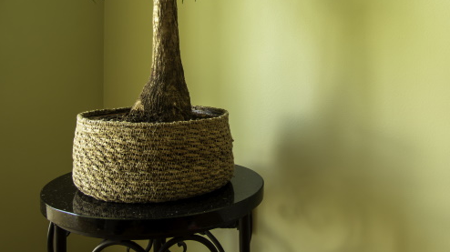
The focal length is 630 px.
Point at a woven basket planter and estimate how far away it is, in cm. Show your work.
Position in the image: (152, 156)
Endpoints: (74, 159), (232, 154)
Span in the image = √((232 - 74)² + (159 - 154)²) = 158 px
Physical span ≈ 23.7 cm
Depth = focal length × physical span / span in the image = 630 × 23.7 / 158 = 94.5 cm
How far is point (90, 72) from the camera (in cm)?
151.1
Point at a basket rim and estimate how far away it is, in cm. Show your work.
Position in the image: (102, 113)
Endpoints: (76, 118), (228, 115)
Span in the image = √((228 - 76)² + (118 - 115)²) = 152 px
Physical span ≈ 26.6 cm
Depth = focal length × physical span / span in the image = 630 × 26.6 / 152 = 110.2 cm
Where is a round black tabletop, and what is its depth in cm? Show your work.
Position in the image: (153, 213)
Endpoints: (44, 215), (259, 204)
Span in the image = √((259 - 44)² + (215 - 204)²) = 215 px
Physical span ≈ 31.4 cm
Depth = focal length × physical span / span in the image = 630 × 31.4 / 215 = 92.0 cm
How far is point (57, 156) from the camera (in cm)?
143.3
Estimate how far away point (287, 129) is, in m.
1.217
